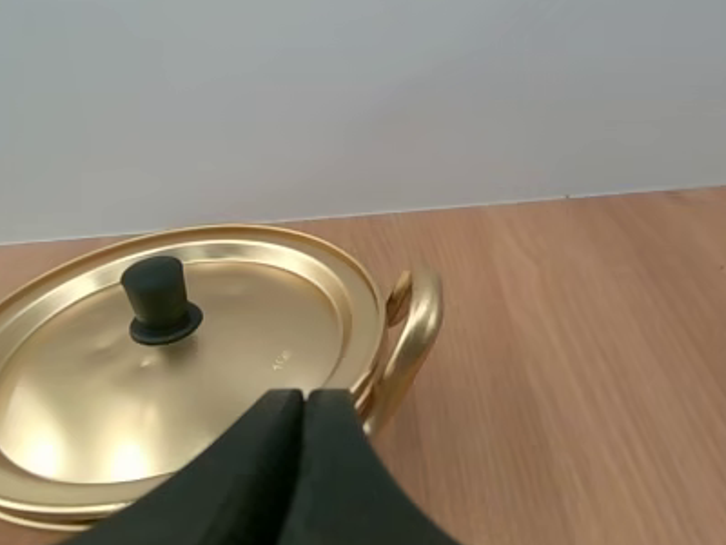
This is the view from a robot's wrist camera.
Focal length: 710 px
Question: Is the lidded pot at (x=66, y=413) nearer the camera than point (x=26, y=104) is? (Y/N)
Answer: Y

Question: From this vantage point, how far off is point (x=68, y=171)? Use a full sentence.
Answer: The estimated depth of point (x=68, y=171) from the camera is 491mm.

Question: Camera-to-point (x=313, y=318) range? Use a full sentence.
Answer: The camera is separated from point (x=313, y=318) by 277mm.

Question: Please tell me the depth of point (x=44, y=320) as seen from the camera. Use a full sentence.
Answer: Seen from the camera, point (x=44, y=320) lies at a depth of 292mm.

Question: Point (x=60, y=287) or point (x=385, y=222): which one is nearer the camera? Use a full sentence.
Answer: Comparing how far point (x=60, y=287) and point (x=385, y=222) are from the camera, the nearer is point (x=60, y=287).

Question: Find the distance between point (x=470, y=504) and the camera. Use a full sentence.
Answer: Relative to the camera, point (x=470, y=504) sits at a depth of 283mm.

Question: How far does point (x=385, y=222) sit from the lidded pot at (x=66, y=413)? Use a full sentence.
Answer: The vector from the lidded pot at (x=66, y=413) to point (x=385, y=222) has a length of 289mm.

